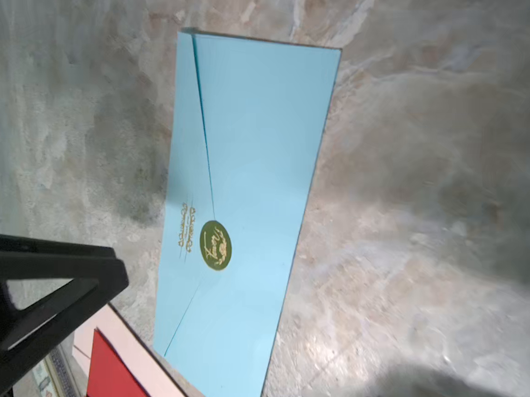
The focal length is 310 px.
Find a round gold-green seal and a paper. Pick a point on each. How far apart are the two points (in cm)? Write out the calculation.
Round gold-green seal: pixel (215, 240), depth: about 19.8 cm
Paper: pixel (252, 99), depth: about 16.7 cm
Offset in the image plane: about 7.6 cm
Depth offset = 19.8 - 16.7 = 3.1 cm
Straight-line distance = sqrt(offset in the image plane^2 + depth offset^2) = sqrt(7.6^2 + 3.1^2) = 8.2 cm
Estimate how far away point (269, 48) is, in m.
0.16
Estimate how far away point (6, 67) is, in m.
0.33
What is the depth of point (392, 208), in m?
0.13
